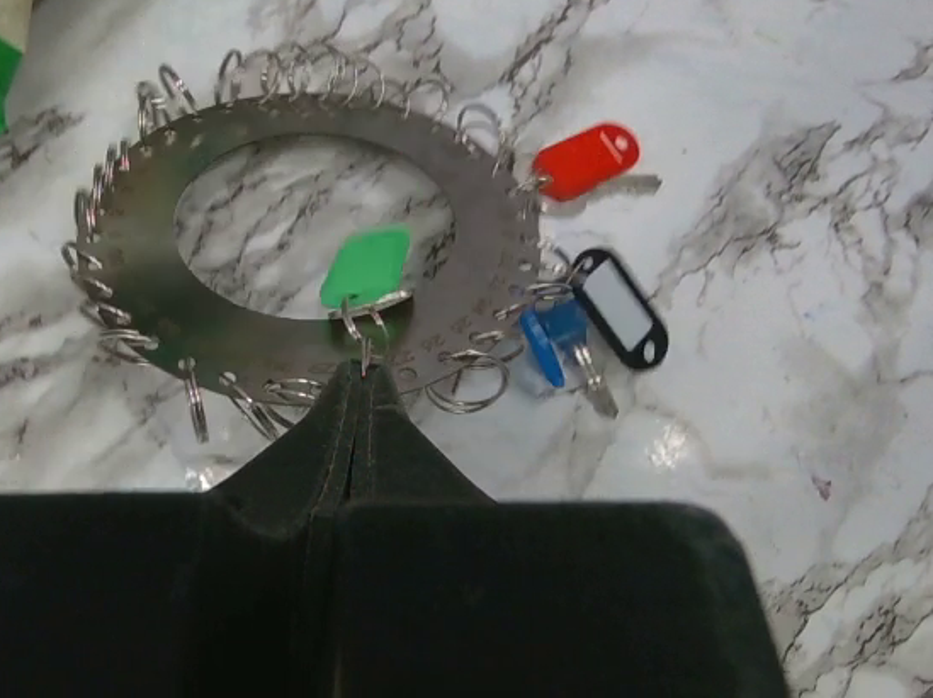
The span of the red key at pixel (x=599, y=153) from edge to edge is 2.1 centimetres.
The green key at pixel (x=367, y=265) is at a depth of 22.9 centimetres.
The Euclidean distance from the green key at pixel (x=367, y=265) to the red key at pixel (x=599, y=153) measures 10.2 centimetres.
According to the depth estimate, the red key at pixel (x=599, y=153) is 25.5 centimetres from the camera.
